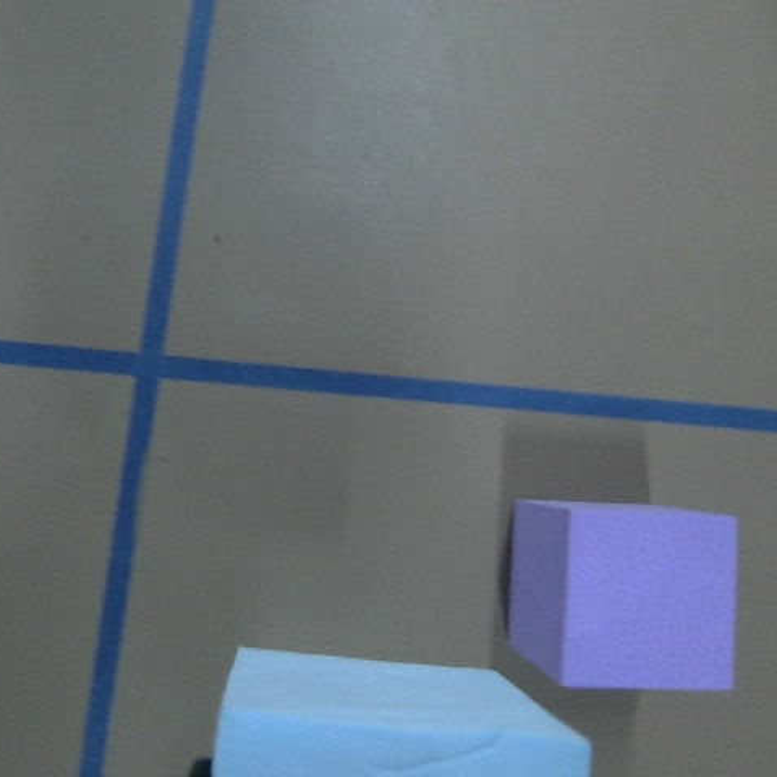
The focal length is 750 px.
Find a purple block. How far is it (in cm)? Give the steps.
Pixel: (624, 590)
Opposite edges: (510, 592), (733, 600)
Size in the image = √((733 − 510)² + (600 − 592)²) = 223 px
Real size ≈ 8.4 cm
Depth = focal length × real size / size in the image = 750 × 8.4 / 223 = 28.3 cm
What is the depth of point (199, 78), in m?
0.335
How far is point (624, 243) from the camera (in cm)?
34.1
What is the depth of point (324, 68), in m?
0.339
